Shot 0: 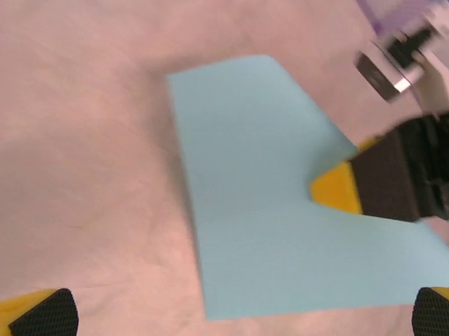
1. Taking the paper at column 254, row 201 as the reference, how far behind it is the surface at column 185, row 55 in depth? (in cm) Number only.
9.6
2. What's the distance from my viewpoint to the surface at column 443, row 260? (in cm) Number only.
22.1
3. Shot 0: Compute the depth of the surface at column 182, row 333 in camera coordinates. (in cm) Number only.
24.6
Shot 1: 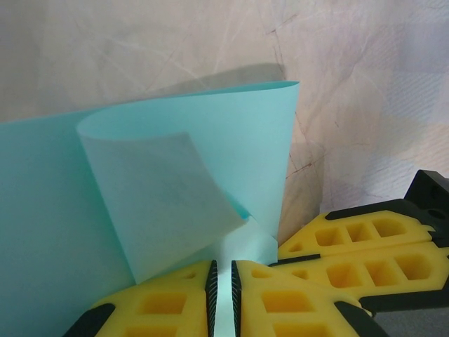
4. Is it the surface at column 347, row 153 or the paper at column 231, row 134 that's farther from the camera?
surface at column 347, row 153
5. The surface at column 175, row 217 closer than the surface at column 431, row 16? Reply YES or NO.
YES
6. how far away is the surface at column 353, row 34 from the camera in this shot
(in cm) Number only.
10.9
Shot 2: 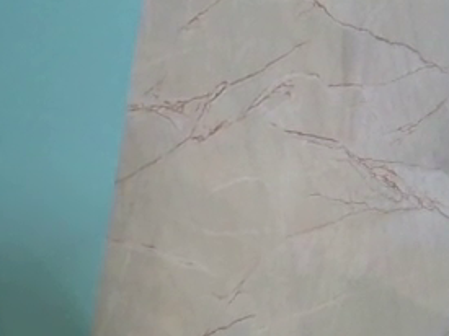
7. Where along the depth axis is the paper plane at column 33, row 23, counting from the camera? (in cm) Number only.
7.2
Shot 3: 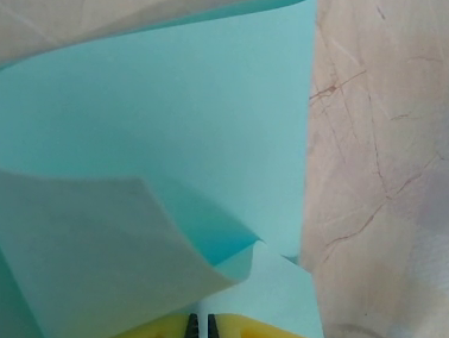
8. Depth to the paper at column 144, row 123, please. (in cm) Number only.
6.7
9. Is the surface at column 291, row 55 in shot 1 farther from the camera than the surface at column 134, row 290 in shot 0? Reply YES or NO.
NO
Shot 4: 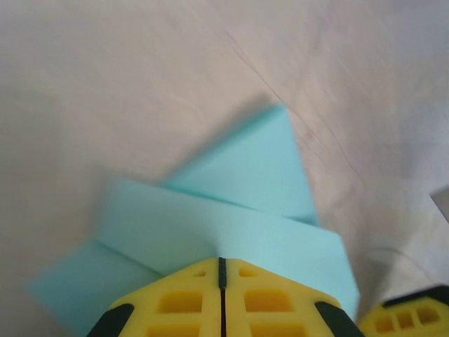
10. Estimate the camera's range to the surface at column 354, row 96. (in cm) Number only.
14.8
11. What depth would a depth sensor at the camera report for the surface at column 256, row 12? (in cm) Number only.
9.8
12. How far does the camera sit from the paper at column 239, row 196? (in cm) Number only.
9.8
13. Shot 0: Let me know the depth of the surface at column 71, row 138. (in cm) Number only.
26.2
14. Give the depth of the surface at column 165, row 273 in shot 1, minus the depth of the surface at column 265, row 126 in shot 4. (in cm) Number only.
-2.7
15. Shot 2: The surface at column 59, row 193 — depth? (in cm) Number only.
7.9
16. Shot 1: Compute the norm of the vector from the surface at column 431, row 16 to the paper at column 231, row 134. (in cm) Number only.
17.0
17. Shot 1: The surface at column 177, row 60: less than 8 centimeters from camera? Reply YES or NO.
YES
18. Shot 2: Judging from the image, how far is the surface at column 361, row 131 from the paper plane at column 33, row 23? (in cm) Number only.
8.3
